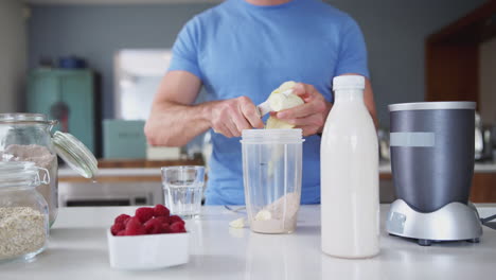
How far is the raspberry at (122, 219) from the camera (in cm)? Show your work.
Edges: (114, 218), (130, 217)
Physical size ≈ 2.4 cm
Size in pixels = sqrt((130 - 114)^2 + (218 - 217)^2) = 16 px
Focal length ≈ 430 px
Depth = focal length * physical size / size in pixels = 430 * 2.4 / 16 = 64.5 cm
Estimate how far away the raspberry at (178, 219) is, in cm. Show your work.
Edges: (169, 221), (185, 222)
Physical size ≈ 2.4 cm
Size in pixels = sqrt((185 - 169)^2 + (222 - 221)^2) = 16 px
Depth = focal length * physical size / size in pixels = 430 * 2.4 / 16 = 64.5 cm
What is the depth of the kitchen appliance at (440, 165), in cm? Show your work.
Edges: (429, 101), (429, 244)
Physical size ≈ 24.3 cm
Size in pixels = 244 - 101 = 143 px
Depth = focal length * physical size / size in pixels = 430 * 24.3 / 143 = 73.1 cm
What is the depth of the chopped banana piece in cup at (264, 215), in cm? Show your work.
Edges: (254, 216), (272, 216)
Physical size ≈ 3.3 cm
Size in pixels = 272 - 254 = 18 px
Depth = focal length * physical size / size in pixels = 430 * 3.3 / 18 = 78.8 cm
